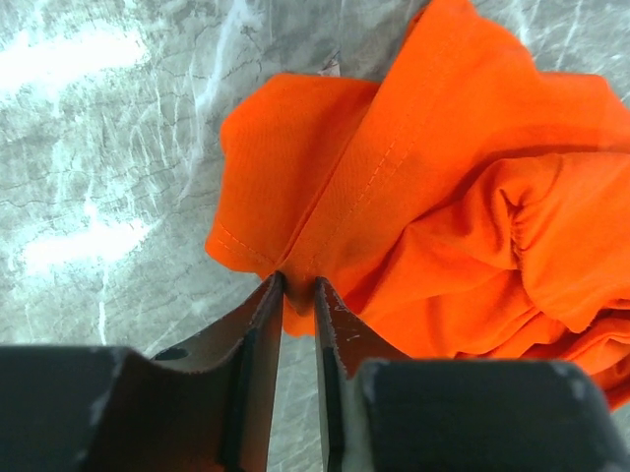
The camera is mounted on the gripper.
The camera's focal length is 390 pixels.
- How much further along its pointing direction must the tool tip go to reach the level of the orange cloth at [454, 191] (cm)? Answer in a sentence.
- Counting only the direction the gripper points, the orange cloth at [454, 191] is ahead of the jaw tips by 3.6 cm.
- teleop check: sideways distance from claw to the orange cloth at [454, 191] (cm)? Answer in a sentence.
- For the fingers to line up with the orange cloth at [454, 191], the hand should shift 6.4 cm right.
